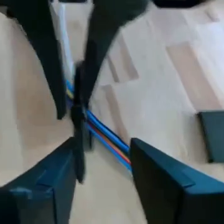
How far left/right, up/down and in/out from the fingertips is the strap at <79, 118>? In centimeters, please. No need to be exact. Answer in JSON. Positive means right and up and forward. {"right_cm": -2, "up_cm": 1, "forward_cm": 3}
